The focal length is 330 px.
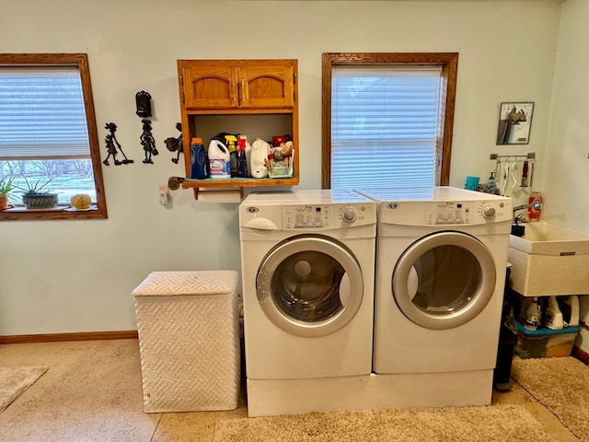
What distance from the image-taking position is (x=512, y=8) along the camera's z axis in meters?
2.22

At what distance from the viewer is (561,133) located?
7.50 ft

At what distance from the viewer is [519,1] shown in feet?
7.26

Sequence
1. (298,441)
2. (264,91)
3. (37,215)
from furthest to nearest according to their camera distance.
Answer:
(37,215) > (264,91) > (298,441)

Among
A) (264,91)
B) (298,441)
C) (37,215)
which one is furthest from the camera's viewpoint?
(37,215)

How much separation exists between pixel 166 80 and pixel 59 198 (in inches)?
45.3

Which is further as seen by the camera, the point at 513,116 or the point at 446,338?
the point at 513,116

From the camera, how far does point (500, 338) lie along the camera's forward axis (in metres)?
1.85

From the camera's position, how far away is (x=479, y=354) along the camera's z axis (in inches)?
69.4

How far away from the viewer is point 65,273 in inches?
95.0

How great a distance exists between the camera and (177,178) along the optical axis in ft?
7.16

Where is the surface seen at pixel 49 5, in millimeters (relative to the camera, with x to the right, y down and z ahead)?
(-1533, -1343, 2092)

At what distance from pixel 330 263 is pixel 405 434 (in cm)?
90

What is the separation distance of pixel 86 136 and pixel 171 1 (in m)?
1.06

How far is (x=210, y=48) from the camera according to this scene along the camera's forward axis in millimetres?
2166

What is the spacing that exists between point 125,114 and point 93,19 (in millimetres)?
593

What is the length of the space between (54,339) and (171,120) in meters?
1.83

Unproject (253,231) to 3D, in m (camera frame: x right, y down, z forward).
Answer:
(-0.19, 0.05, 1.58)

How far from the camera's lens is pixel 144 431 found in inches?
66.4

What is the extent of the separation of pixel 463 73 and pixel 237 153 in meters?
1.64

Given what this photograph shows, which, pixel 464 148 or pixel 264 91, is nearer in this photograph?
pixel 264 91

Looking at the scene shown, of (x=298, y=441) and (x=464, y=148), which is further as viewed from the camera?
(x=464, y=148)

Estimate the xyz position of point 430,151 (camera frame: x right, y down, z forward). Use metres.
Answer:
(1.00, -0.51, 2.47)
